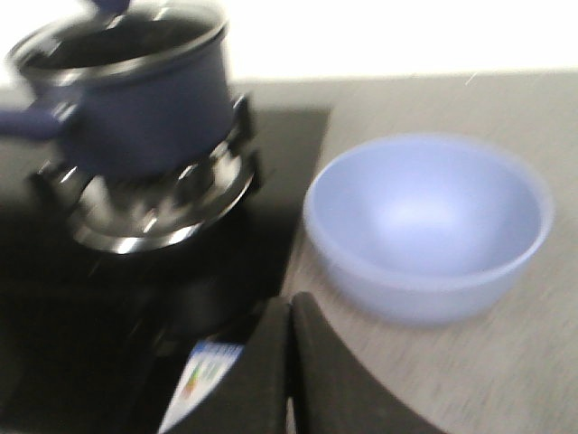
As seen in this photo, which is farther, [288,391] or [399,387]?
[399,387]

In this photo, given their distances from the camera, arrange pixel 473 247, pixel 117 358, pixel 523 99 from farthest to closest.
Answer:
pixel 523 99
pixel 473 247
pixel 117 358

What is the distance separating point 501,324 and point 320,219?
13.8 centimetres

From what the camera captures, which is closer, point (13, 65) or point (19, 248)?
point (13, 65)

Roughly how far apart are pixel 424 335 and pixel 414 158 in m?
0.14

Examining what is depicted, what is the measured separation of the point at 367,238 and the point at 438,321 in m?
0.11

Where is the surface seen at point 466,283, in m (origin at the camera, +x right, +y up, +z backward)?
(0.090, -0.039, -0.229)

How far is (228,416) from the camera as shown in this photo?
0.07 m

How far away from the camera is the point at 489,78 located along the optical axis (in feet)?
1.92

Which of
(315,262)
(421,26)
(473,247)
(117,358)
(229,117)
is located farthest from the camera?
(421,26)

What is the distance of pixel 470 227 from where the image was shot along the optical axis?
33.5 centimetres

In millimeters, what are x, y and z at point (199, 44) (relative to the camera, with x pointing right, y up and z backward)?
(-69, 119, -327)

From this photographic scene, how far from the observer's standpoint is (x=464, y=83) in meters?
0.58

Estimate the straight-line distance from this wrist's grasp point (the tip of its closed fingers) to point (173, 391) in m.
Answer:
0.19

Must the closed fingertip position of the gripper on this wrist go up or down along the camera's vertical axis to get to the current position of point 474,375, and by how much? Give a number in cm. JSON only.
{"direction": "down", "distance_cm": 6.9}

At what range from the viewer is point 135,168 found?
344 mm

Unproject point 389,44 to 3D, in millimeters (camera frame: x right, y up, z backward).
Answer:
(132, 220, -602)

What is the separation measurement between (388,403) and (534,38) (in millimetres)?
638

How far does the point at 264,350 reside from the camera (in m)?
0.09

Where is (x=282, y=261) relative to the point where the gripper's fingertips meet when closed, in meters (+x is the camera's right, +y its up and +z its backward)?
(-0.009, -0.012, -0.237)

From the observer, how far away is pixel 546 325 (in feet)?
0.95

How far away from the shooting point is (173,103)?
1.080 feet

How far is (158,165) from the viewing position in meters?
0.35

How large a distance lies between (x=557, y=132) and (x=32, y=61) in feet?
1.63

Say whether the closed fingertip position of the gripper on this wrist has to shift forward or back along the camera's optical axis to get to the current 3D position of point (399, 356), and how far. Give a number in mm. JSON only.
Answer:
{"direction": "forward", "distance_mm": 165}

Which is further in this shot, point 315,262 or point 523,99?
point 523,99

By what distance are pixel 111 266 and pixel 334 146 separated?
263 millimetres
